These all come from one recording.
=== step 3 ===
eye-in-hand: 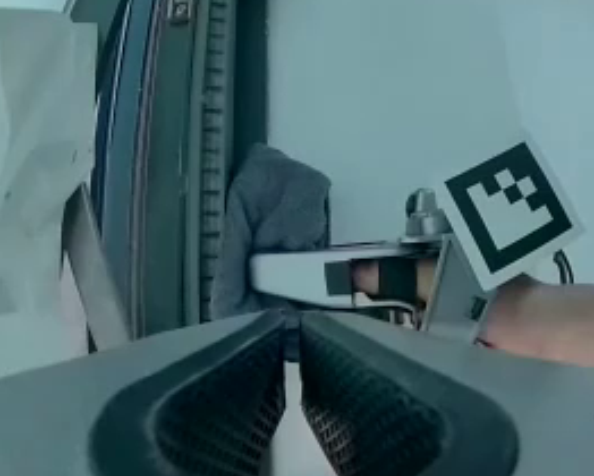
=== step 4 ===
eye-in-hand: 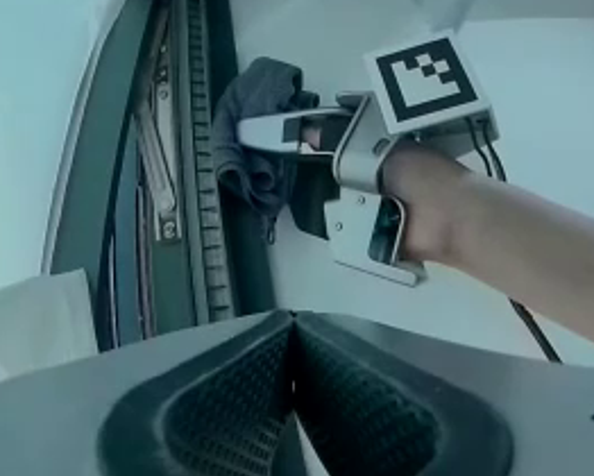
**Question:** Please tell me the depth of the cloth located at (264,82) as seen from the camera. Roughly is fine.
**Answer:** ~28 centimeters

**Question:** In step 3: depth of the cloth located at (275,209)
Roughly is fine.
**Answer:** ~24 centimeters

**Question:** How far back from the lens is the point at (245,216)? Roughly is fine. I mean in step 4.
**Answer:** ~32 centimeters

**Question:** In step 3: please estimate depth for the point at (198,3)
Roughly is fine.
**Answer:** ~24 centimeters

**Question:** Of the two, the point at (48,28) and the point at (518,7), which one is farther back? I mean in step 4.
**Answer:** the point at (518,7)

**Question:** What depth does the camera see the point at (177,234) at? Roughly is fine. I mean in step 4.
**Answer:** ~28 centimeters

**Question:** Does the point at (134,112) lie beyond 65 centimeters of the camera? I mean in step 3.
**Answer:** nope

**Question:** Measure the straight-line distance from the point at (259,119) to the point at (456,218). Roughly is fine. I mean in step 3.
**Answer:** ~20 centimeters

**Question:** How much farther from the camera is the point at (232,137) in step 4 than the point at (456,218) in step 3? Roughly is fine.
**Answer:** 11 centimeters

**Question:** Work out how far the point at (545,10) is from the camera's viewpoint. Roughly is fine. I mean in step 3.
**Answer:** ~121 centimeters

